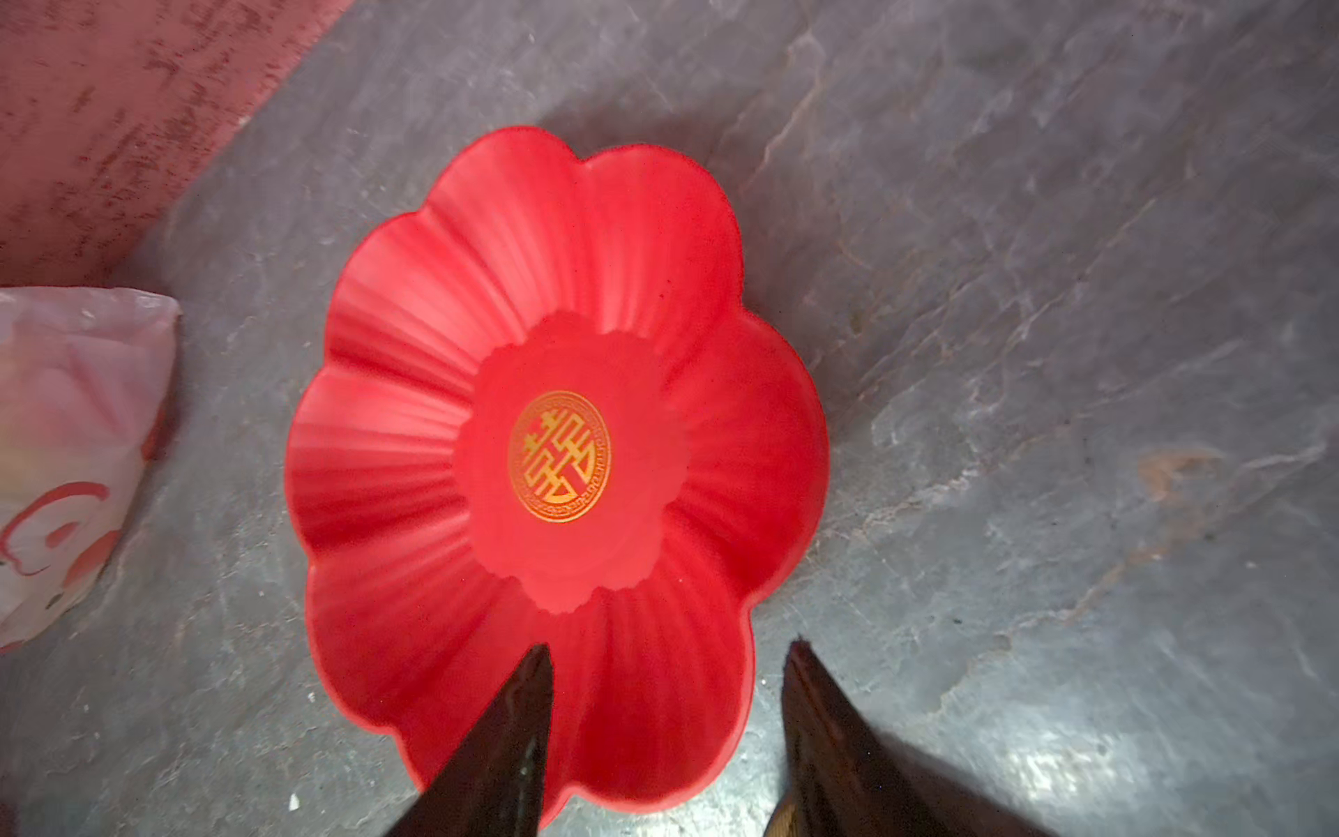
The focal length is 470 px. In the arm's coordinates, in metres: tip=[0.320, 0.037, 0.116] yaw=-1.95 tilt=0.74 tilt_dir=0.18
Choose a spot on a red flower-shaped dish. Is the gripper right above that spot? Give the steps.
Red flower-shaped dish: pixel (555, 469)
Going straight down, the gripper lands at: (732, 610)
Error right in the image ≈ -0.103 m
Error up in the image ≈ 0.042 m
Image right, in the arm's axes = (cos(yaw), sin(yaw)) = (cos(-1.95), sin(-1.95)) = (-0.370, -0.929)
Image up, in the arm's axes = (-sin(yaw), cos(yaw)) = (0.929, -0.370)
Move = error right * image right + error up * image up = -0.103 * (-0.370, -0.929) + 0.042 * (0.929, -0.370) = (0.077, 0.080) m
New position = tip + move = (0.320, 0.037) + (0.077, 0.080) = (0.397, 0.117) m
Length of the move = sqrt(0.077^2 + 0.080^2) = 0.111 m
Lined up (within 0.02 m)? 0.111 >= 0.02, so no
